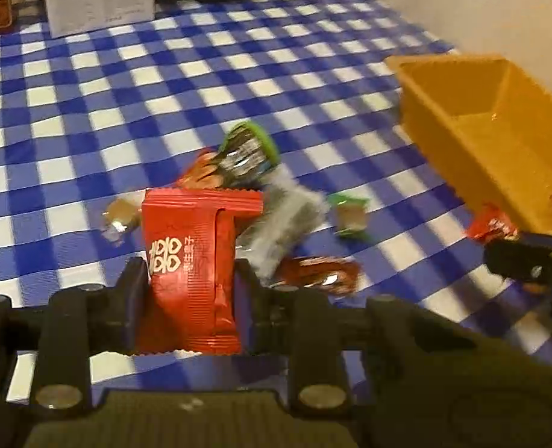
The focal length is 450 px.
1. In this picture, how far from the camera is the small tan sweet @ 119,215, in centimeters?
~29.4 cm
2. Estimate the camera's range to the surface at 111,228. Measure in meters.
~0.293 m
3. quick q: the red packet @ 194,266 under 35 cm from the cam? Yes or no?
Yes
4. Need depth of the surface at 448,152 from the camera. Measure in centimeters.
~36.6 cm
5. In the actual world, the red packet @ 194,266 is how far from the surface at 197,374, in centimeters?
~12.4 cm
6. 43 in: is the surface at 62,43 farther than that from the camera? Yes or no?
No
